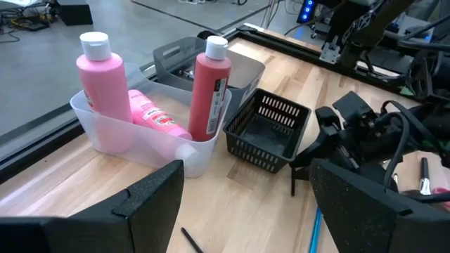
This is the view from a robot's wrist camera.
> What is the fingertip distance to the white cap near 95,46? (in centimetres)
22.5 centimetres
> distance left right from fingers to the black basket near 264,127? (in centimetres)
6.2 centimetres right
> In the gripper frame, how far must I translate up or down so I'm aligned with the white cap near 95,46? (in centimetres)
5.6 centimetres up
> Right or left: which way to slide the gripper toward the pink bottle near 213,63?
left
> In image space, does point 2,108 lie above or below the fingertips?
above
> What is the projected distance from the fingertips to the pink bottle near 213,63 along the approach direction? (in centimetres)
21.3 centimetres
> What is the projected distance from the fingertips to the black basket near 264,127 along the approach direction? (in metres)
0.322 metres
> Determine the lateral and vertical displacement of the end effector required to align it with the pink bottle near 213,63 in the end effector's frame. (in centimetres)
2.9 centimetres left, 3.4 centimetres up
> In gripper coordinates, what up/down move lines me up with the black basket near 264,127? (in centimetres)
9.4 centimetres down
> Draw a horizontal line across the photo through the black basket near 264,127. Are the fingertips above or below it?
below
